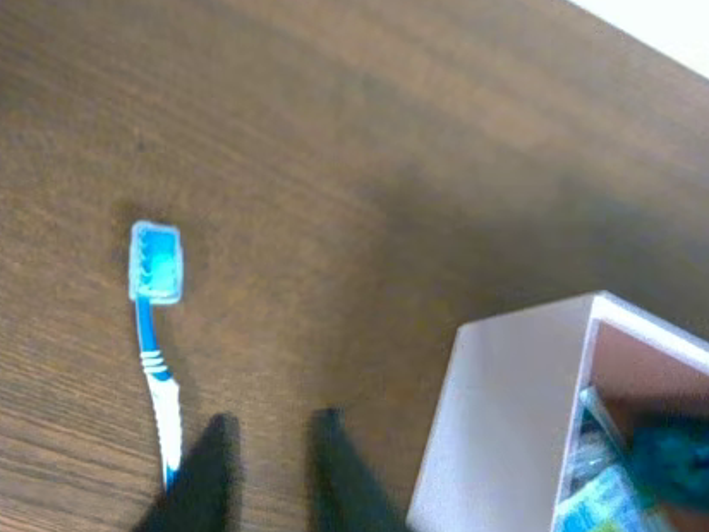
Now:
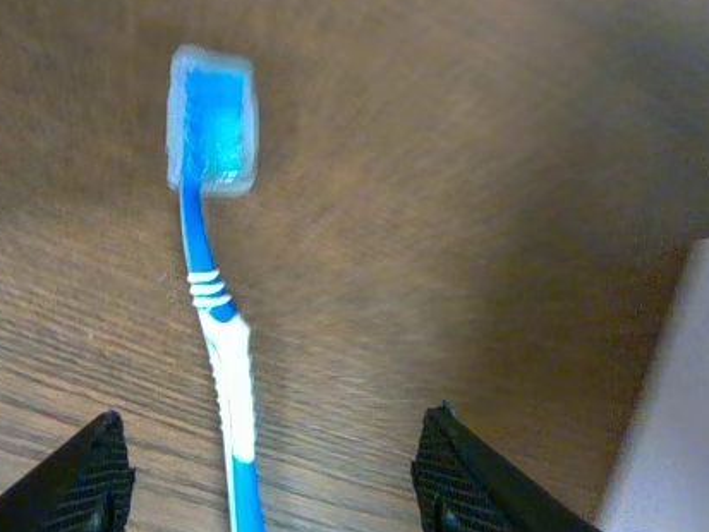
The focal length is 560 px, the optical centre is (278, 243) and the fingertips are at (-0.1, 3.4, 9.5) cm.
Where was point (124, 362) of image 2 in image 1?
[99, 412]
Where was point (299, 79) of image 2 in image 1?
[209, 235]
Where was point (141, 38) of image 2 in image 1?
[113, 212]
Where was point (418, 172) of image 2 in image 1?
[282, 289]
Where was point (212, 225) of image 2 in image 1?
[156, 324]
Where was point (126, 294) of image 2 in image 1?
[100, 368]
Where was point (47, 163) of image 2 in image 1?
[53, 287]
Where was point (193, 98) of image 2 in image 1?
[144, 250]
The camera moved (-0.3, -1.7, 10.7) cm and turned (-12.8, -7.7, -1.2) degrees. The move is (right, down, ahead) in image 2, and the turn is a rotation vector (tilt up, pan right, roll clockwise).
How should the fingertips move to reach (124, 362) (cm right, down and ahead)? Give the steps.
Match in image 1: (99, 412)
Lens distortion: small
Without the rotation = (99, 412) rotated by (12.8, 7.7, 1.2) degrees = (183, 276)
Disparity in y = 276 - 362 = -86 px
Pixels from centre = 276 - 243 = 33 px
Depth = (focal length * move down - pixels from centre * move ahead) / disparity = (560 * (-1.7) - 33 * 10.7) / (-86) = (-952 - 353.1) / (-86) = -1305.1 / (-86) = 15.2 cm
Right of the camera = (x - centre x) * depth / focal length = (124 - 278) * 15.2 / 560 = -4.2 cm
Down from the camera = (y - centre y) * depth / focal length = (362 - 243) * 15.2 / 560 = 3.2 cm
From the fingertips = (right, down, depth) - fingertips = (-4.2, 3.2, 15.2) - (-0.1, 3.4, 9.5) = (-4.1, -0.2, 5.7) cm
Between the fingers? no
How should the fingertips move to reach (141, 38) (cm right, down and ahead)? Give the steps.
Match in image 1: (113, 212)
Lens distortion: small
Without the rotation = (113, 212) rotated by (12.8, 7.7, 1.2) degrees = (190, 83)
Disparity in x = 190 - 141 = 49 px
Pixels from centre = 190 - 278 = -88 px
Depth = (focal length * move right - pixels from centre * move ahead) / disparity = (560 * (-0.3) - (-88) * 10.7) / 49 = (-168 - (-941.6)) / 49 = 773.6 / 49 = 15.8 cm
Right of the camera = (x - centre x) * depth / focal length = (141 - 278) * 15.8 / 560 = -3.9 cm
Down from the camera = (y - centre y) * depth / focal length = (38 - 243) * 15.8 / 560 = -5.8 cm
From the fingertips = (right, down, depth) - fingertips = (-3.9, -5.8, 15.8) - (-0.1, 3.4, 9.5) = (-3.8, -9.2, 6.3) cm
Between the fingers? no
